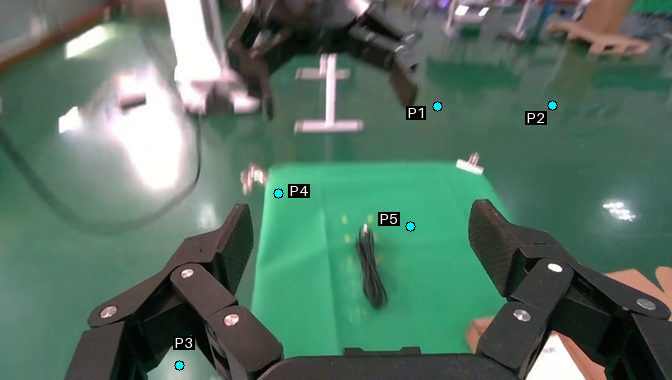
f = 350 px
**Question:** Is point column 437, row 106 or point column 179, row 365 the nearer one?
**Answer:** point column 179, row 365

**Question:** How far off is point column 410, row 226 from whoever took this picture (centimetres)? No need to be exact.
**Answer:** 70

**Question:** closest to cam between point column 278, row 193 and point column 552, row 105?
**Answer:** point column 278, row 193

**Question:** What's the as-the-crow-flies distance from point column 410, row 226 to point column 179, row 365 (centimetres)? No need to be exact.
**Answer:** 46

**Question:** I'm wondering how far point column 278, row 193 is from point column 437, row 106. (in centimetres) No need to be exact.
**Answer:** 71

